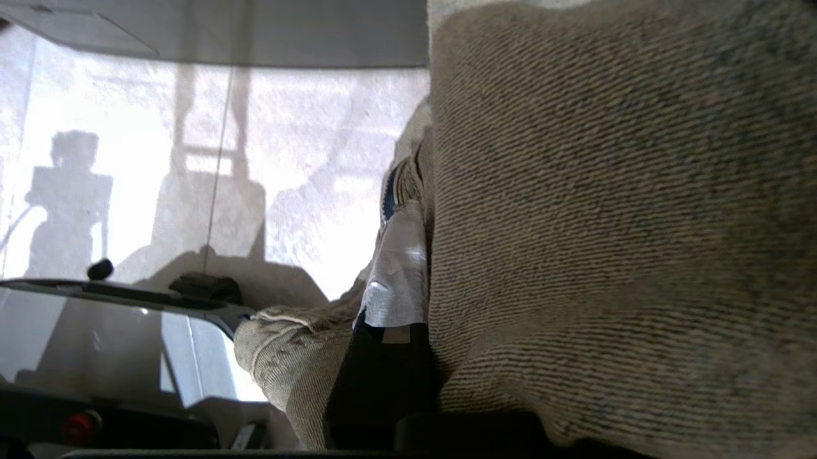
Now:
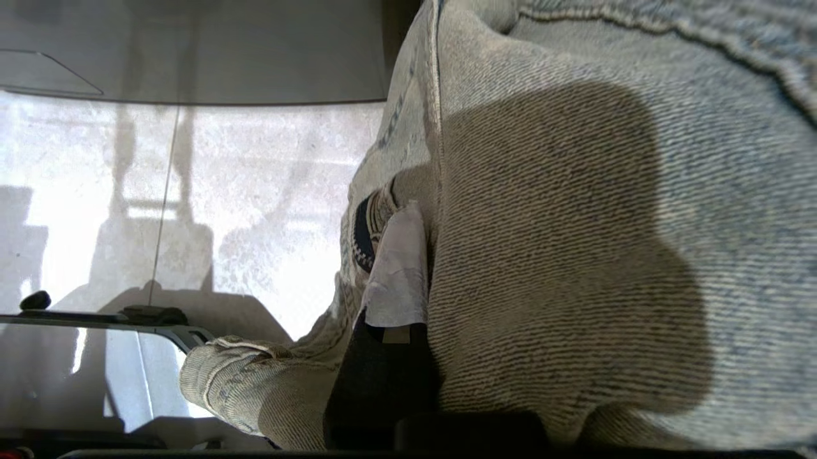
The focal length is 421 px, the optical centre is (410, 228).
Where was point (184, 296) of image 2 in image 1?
[236, 263]
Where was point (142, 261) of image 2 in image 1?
[197, 225]
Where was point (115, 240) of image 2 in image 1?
[173, 203]
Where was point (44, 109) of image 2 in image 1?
[105, 67]
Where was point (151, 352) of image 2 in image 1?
[201, 336]
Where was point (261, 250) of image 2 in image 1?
[311, 221]
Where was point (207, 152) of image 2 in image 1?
[259, 117]
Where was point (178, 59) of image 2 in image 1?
[230, 21]
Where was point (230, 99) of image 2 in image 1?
[283, 61]
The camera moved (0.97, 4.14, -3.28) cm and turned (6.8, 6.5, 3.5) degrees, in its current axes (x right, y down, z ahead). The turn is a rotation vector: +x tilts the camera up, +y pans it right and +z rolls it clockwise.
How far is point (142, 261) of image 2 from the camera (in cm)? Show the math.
Same point in image 1: (197, 225)
Lens distortion: small
With the camera's turn undone = (197, 225) rotated by (-6.8, -6.5, -3.5) degrees = (133, 292)
Disparity in y = 292 - 261 = 31 px
Pixels from centre = 292 - 228 = 64 px
Depth = (focal length * move down - pixels from centre * move ahead) / disparity = (421 * 4.14 - 64 * (-3.28)) / 31 = (1742.94 - (-209.92)) / 31 = 1952.86 / 31 = 63.0 cm
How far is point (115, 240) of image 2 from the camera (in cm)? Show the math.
Same point in image 1: (173, 203)
Lens distortion: small
With the camera's turn undone = (173, 203) rotated by (-6.8, -6.5, -3.5) degrees = (105, 270)
Disparity in y = 270 - 240 = 30 px
Pixels from centre = 270 - 228 = 42 px
Depth = (focal length * move down - pixels from centre * move ahead) / disparity = (421 * 4.14 - 42 * (-3.28)) / 30 = (1742.94 - (-137.76)) / 30 = 1880.7 / 30 = 62.7 cm
